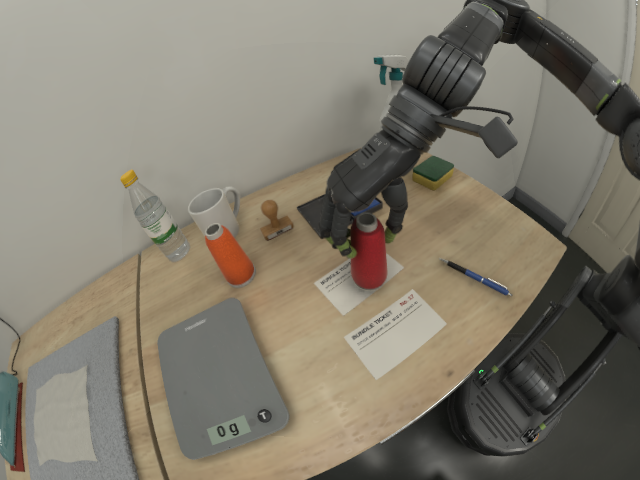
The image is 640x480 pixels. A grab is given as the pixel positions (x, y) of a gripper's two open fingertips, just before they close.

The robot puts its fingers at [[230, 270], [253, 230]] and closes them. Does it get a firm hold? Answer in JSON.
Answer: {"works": false, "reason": "misses"}

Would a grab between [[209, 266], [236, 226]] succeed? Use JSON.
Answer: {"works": true}

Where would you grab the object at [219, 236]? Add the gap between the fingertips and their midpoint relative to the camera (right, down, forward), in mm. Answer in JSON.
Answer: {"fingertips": [[206, 257], [240, 235]], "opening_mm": 63, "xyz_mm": [-149, 10, 367]}

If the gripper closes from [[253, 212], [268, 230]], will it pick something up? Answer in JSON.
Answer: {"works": false, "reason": "slips"}

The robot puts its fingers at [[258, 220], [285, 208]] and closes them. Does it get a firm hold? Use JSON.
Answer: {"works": true}

